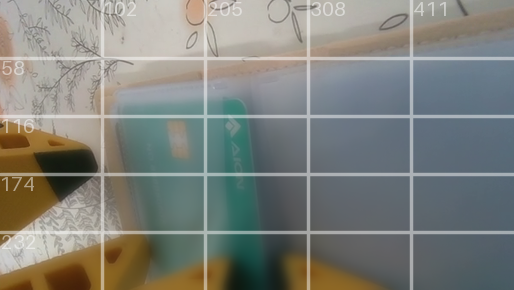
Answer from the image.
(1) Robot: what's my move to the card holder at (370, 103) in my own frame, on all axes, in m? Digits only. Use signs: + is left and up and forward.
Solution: -0.024, 0.049, 0.000
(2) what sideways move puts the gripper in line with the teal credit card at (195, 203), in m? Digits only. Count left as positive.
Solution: 0.019
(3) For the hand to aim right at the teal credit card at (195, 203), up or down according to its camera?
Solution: up
